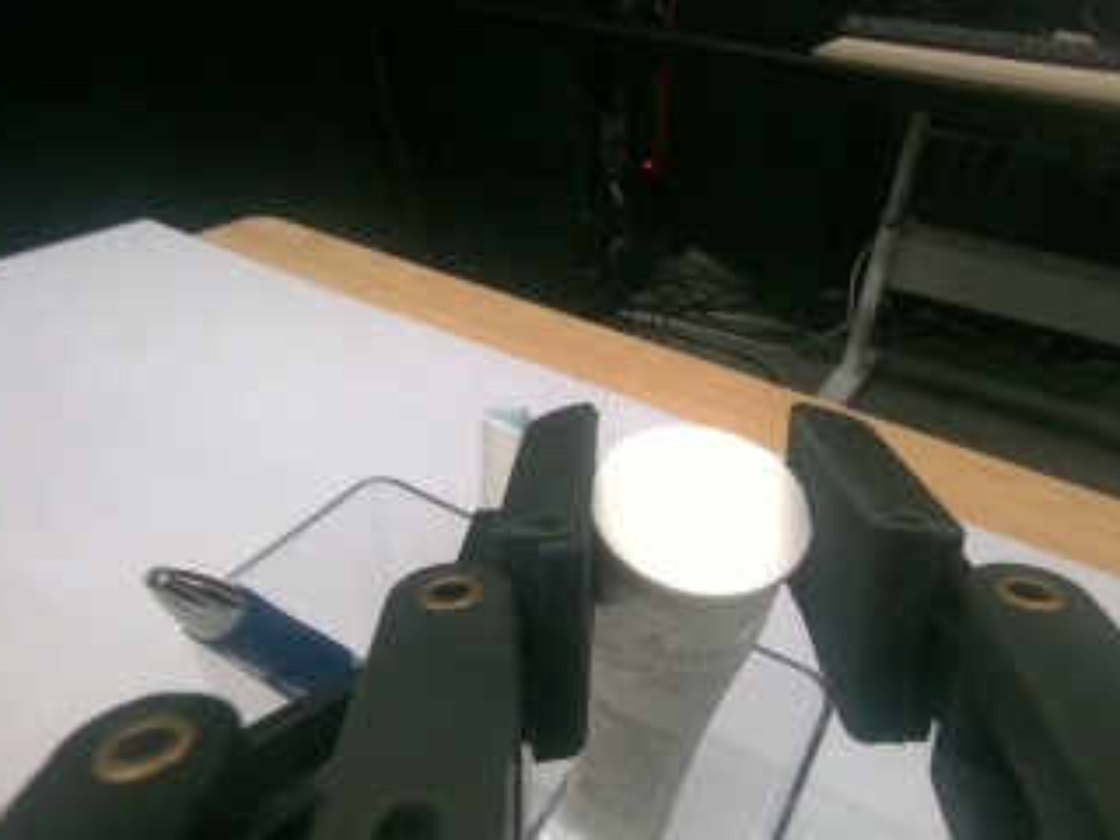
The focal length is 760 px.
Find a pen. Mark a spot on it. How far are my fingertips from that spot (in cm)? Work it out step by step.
Where the fingertips would meet: at (668, 464), depth ≈ 11.2 cm
Pen: at (295, 659), depth ≈ 14.4 cm
Forward = object depth - fingertip depth = 14.4 - 11.2 = 3.2 cm
Right of the fingertips ≈ -6.8 cm
Down from the fingertips ≈ 3.9 cm
Straight-line distance = √(forward² + right² + down²) = √(3.2² + (-6.8)² + 3.9²) = 8.5 cm
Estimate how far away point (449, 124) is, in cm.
150.2
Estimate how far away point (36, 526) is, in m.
0.32
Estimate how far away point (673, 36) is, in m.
1.04
